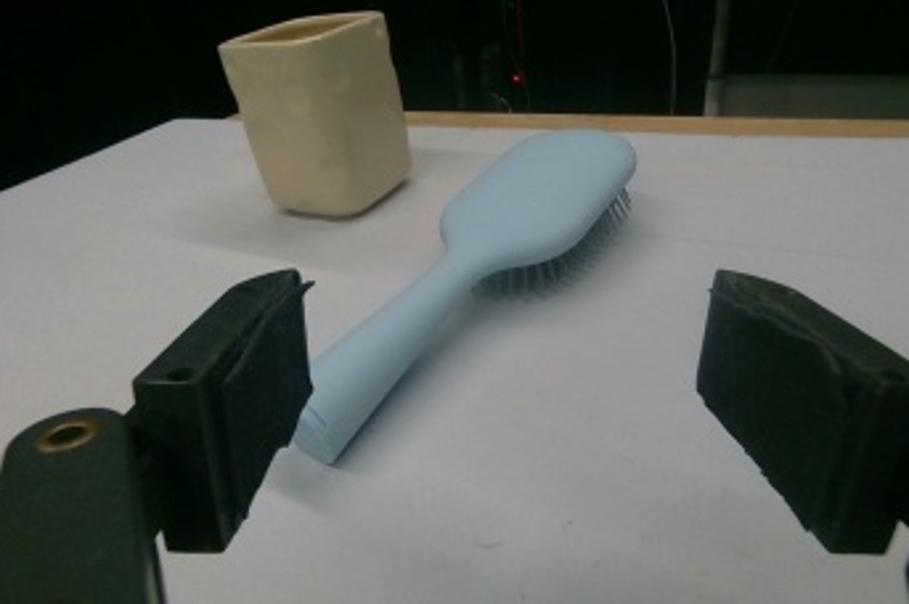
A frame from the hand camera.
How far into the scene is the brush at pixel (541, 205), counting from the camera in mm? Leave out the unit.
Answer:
252
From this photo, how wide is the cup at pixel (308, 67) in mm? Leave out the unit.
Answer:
96
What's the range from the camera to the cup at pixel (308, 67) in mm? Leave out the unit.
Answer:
304
